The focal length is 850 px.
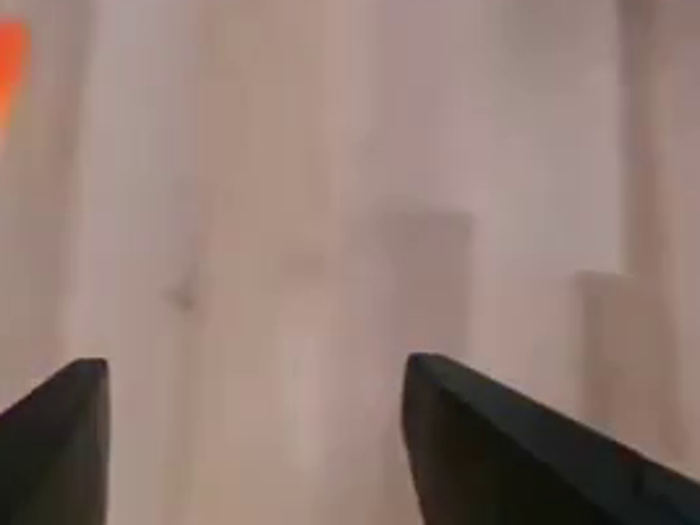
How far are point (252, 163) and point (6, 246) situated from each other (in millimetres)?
93

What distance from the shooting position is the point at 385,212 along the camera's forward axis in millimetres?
279

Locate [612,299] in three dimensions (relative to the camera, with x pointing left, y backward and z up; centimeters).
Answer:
(-7.5, -26.8, -1.1)

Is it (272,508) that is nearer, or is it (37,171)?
(272,508)

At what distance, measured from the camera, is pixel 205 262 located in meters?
0.281

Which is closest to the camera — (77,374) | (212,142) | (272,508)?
(77,374)

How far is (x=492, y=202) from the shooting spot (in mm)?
277

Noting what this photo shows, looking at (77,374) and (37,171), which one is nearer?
(77,374)

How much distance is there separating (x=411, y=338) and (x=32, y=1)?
0.615 feet

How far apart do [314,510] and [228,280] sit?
77 millimetres

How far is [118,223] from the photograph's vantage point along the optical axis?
286 millimetres

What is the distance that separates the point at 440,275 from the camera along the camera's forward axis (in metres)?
0.274

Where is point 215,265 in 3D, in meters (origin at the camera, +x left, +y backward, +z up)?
(0.045, -0.281, -0.001)

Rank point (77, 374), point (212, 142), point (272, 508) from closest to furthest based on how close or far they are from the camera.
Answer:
point (77, 374) → point (272, 508) → point (212, 142)

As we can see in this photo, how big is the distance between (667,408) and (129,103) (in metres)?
0.196

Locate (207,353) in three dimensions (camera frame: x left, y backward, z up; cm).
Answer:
(4.7, -27.5, -3.0)

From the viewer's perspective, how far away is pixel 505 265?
27.3 cm

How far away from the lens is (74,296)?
0.282 m

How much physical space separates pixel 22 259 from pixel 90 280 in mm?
27

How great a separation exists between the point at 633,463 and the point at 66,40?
273 mm

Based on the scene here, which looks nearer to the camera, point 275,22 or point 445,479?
point 445,479

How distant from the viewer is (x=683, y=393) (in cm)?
26.1

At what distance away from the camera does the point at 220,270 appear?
0.919 ft
